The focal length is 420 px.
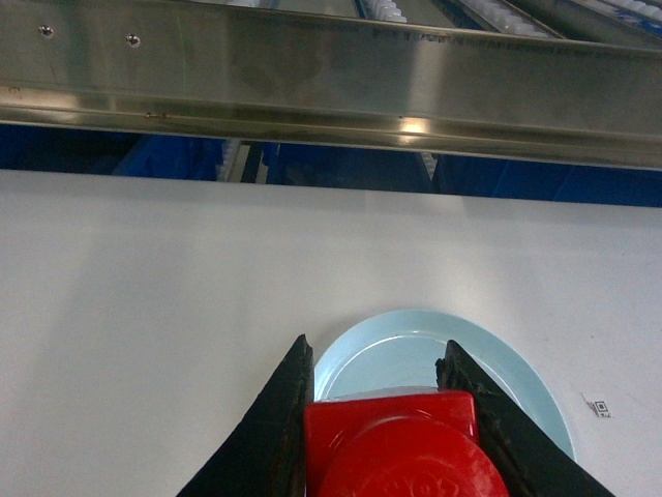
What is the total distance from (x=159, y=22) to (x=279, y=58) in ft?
0.275

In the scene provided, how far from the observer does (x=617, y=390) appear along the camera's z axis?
1.080 ft

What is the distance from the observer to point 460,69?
0.316 metres

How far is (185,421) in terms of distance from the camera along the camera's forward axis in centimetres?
28.1

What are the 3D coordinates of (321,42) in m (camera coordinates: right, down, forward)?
(-0.013, -0.154, 0.296)

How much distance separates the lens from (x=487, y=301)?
14.78 inches

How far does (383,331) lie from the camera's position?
328 mm

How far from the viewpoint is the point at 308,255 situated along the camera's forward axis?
1.267 feet

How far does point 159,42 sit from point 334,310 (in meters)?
0.240

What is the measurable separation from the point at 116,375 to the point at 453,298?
0.913ft

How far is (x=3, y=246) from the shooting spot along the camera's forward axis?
35.7 cm

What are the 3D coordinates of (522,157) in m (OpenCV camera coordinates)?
(0.166, -0.090, 0.373)

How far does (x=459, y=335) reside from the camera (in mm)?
333

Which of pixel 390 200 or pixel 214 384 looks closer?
pixel 214 384

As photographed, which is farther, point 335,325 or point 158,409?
point 335,325

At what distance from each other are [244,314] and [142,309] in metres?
0.082

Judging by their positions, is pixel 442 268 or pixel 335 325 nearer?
pixel 335 325

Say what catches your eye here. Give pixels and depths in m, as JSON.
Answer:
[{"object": "red block", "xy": [403, 450], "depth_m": 0.065}]
